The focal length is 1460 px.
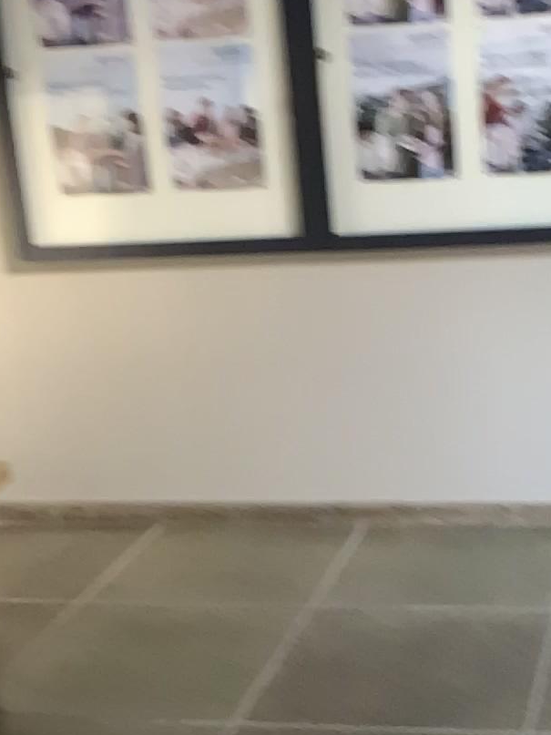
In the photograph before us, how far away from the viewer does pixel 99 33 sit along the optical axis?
4.46 meters

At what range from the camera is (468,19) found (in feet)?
13.6

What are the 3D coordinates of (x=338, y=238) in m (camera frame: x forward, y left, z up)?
(4.41, -0.19, 0.38)

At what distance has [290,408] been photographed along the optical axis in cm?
460

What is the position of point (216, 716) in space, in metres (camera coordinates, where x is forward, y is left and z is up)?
(3.36, 0.14, -0.81)

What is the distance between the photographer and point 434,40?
4.20 meters

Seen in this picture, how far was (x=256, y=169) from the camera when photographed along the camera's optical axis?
4437 mm

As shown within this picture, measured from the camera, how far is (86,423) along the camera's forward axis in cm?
482

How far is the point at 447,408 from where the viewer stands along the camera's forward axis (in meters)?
4.46

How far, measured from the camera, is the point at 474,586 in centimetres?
395

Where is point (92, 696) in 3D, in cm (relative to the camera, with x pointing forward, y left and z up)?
(352, 44, -79)

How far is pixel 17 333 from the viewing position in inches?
189
